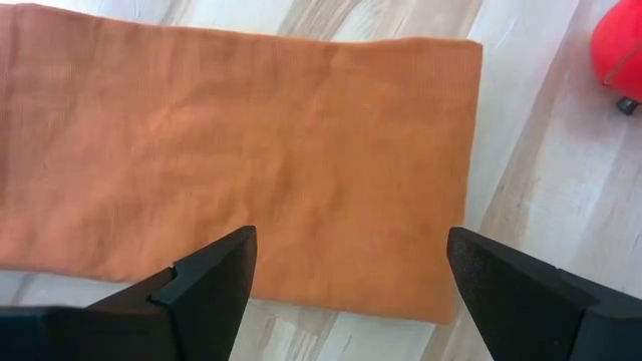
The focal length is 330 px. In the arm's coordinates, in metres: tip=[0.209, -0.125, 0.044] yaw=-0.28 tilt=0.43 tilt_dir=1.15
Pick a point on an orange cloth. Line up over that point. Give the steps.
Orange cloth: at (231, 150)
Going straight down, the gripper lands at: (341, 232)
Error right in the picture ~ -0.051 m
Error up in the picture ~ 0.037 m
Picture right, in the arm's axes = (cos(yaw), sin(yaw)) = (cos(-0.28), sin(-0.28)) = (0.961, -0.276)
Picture up, in the arm's axes = (-sin(yaw), cos(yaw)) = (0.276, 0.961)
Move = error right * picture right + error up * picture up = -0.051 * (0.961, -0.276) + 0.037 * (0.276, 0.961) = (-0.039, 0.050) m
New position = tip + move = (0.209, -0.125) + (-0.039, 0.050) = (0.170, -0.075) m
Distance to move = sqrt((-0.039)**2 + 0.050**2) = 0.063 m
Lined up before moving (within 0.02 m)? 0.063 >= 0.02, so no
